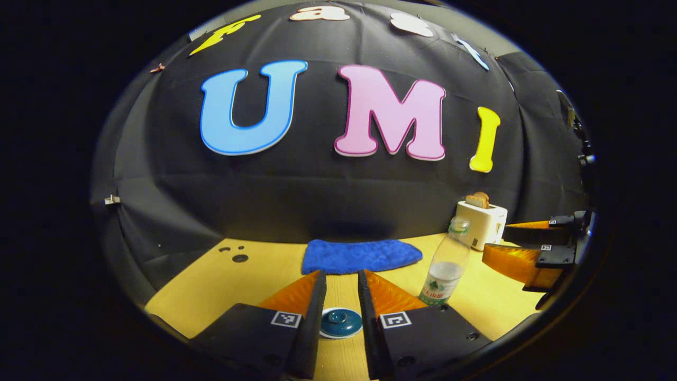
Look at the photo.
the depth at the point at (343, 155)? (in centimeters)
around 42.5 centimetres
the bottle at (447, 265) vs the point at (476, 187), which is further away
the point at (476, 187)
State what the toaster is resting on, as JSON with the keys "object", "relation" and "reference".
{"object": "toaster", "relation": "on", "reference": "table"}
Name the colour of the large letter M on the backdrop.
Pink
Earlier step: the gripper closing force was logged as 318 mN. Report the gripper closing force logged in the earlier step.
The logged gripper closing force was 318 mN.
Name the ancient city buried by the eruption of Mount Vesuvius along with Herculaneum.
Pompeii
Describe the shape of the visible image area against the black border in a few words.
Rounded, fisheye-style view
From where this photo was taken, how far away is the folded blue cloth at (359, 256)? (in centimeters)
around 45.5 centimetres
